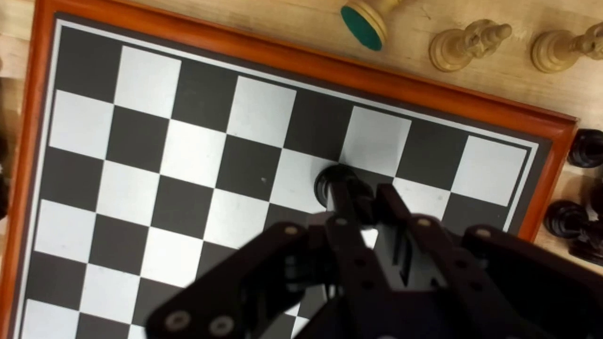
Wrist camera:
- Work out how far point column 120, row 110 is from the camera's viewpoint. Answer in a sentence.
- By my estimate, point column 120, row 110 is 23.8 cm from the camera.
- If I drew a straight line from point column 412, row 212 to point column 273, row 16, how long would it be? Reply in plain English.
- Straight-line distance, point column 412, row 212 to point column 273, row 16: 16.8 cm.
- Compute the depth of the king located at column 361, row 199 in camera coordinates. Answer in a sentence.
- The king located at column 361, row 199 is at a depth of 16.7 cm.
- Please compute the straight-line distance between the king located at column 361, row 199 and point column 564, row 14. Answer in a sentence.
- Measured in 3D, the distance from the king located at column 361, row 199 to point column 564, row 14 is 20.5 cm.
